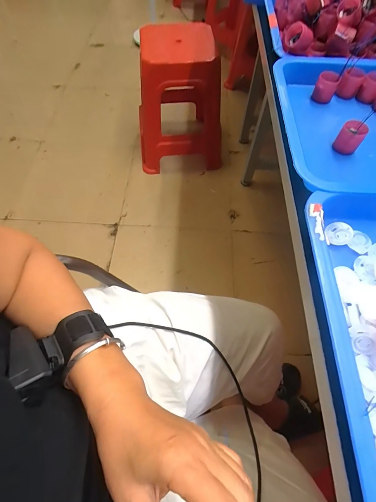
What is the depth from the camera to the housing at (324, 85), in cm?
38.6
